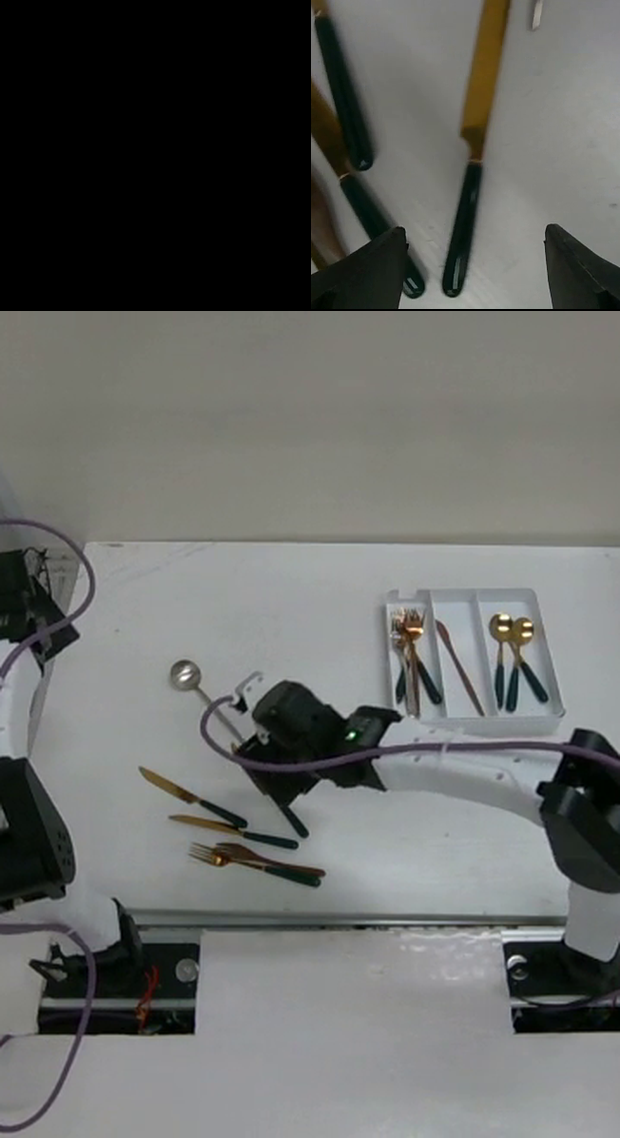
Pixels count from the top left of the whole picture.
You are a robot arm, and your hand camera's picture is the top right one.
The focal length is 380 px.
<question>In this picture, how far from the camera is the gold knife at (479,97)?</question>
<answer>20.7 cm</answer>
